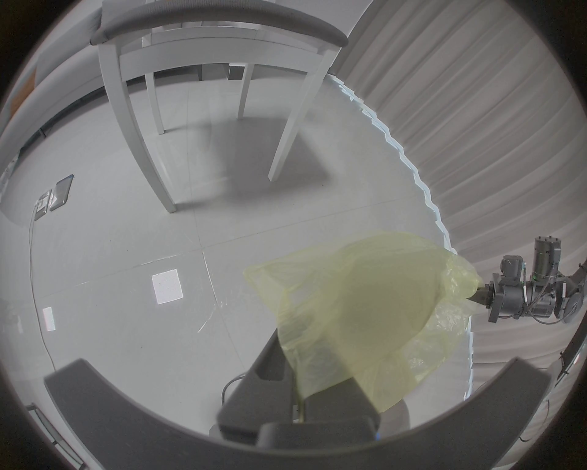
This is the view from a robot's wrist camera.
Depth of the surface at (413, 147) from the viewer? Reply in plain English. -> The photo places the surface at (413, 147) at a depth of 1.002 m.
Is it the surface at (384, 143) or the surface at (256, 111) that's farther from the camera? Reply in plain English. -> Measured from the camera, the farther of the surface at (384, 143) and the surface at (256, 111) is the surface at (384, 143).
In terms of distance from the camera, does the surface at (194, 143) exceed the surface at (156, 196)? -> Yes
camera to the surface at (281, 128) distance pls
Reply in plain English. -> The surface at (281, 128) lies at roughly 0.653 m from the camera.
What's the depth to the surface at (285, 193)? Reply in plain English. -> Seen from the camera, the surface at (285, 193) lies at a depth of 0.531 m.
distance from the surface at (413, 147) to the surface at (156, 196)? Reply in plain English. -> Measured in 3D, the distance from the surface at (413, 147) to the surface at (156, 196) is 1.628 m.
